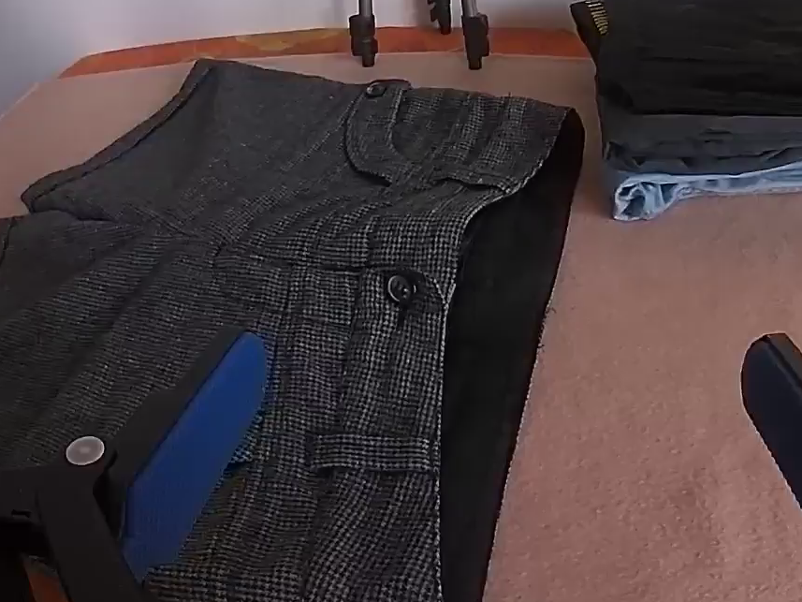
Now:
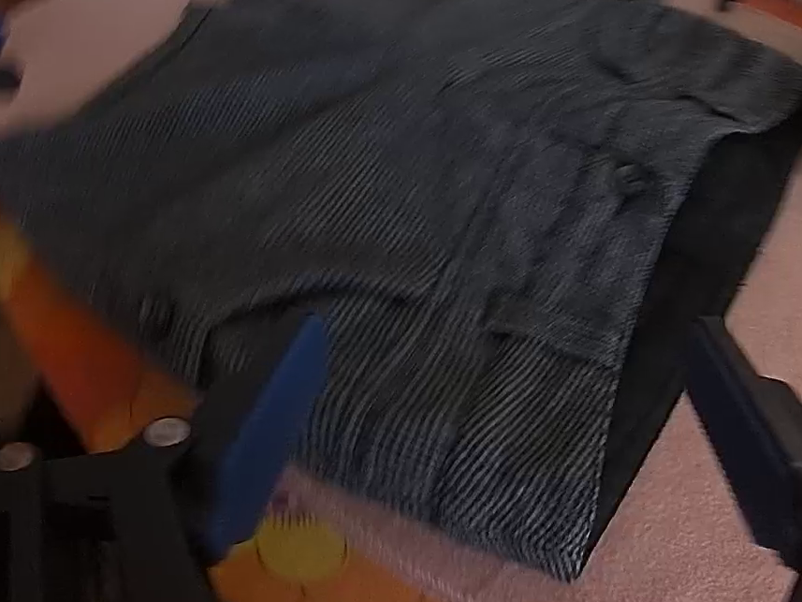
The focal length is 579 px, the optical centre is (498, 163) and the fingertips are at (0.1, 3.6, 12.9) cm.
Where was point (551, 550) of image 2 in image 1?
out of view
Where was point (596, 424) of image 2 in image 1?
[427, 527]
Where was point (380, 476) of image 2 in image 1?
out of view
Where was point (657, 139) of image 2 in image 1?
[416, 238]
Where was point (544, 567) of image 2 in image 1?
out of view
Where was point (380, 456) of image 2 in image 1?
out of view
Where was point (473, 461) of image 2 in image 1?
[325, 592]
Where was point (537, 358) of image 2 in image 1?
[361, 484]
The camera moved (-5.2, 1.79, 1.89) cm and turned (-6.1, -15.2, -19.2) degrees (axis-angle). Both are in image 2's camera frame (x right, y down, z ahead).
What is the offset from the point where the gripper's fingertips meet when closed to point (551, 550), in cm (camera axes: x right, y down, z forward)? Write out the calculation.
In image 1: out of view, so can't triangulate
Estimated depth ≈ 15.9 cm
Right of the camera ≈ 1.7 cm
Down from the camera ≈ 12.7 cm
From the fingertips = (right, down, depth) - fingertips = (1.7, 12.7, 15.9) - (0.1, 3.6, 12.9) = (1.6, 9.1, 3.0) cm
Between the fingers? no
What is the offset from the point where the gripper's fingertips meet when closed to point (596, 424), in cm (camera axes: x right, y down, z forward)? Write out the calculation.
In image 1: (427, 527)
Lens distortion: too large to triangulate
Estimated depth ≈ 18.9 cm
Right of the camera ≈ 3.5 cm
Down from the camera ≈ 9.3 cm
From the fingertips = (right, down, depth) - fingertips = (3.5, 9.3, 18.9) - (0.1, 3.6, 12.9) = (3.4, 5.7, 6.0) cm
Between the fingers? no
